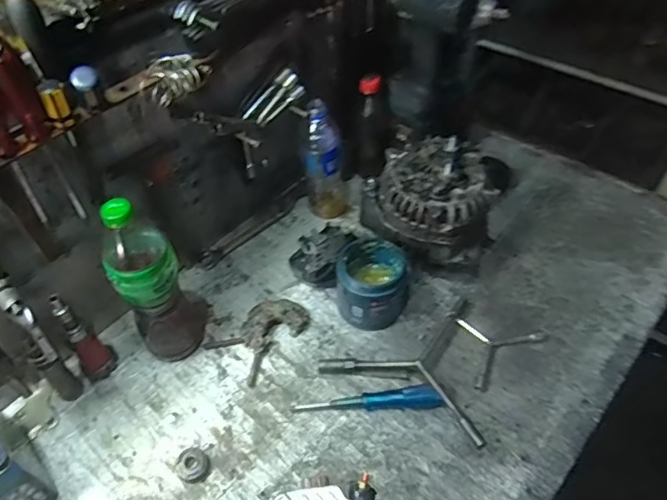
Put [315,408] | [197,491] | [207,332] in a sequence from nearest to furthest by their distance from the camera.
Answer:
[197,491] → [315,408] → [207,332]

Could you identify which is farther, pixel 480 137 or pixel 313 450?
pixel 480 137

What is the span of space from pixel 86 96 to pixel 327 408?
1.521ft

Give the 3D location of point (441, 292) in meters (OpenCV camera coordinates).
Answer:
(0.164, 0.065, 0.805)

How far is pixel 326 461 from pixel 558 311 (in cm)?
40.5

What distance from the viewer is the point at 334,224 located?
2.914ft

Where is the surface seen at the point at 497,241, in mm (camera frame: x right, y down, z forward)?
(267, -13, 872)

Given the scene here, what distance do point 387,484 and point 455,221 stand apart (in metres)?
0.345

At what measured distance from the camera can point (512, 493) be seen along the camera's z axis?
61.0cm

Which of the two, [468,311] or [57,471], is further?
[468,311]

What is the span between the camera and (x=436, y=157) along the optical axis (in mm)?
728

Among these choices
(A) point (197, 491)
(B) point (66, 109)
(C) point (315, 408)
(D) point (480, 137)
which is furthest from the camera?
(D) point (480, 137)

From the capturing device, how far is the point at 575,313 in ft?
2.566

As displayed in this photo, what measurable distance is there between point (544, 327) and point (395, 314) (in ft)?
0.703

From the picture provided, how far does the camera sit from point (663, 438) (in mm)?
1799

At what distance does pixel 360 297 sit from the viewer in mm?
699

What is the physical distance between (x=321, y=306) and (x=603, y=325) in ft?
1.311

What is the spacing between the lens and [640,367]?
1.781 meters

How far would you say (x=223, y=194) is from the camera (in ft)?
2.646

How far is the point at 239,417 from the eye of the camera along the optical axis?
0.666m

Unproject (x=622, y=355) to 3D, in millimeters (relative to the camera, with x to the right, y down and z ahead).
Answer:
(388, 143, 733)

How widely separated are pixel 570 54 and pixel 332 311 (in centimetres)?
128.3
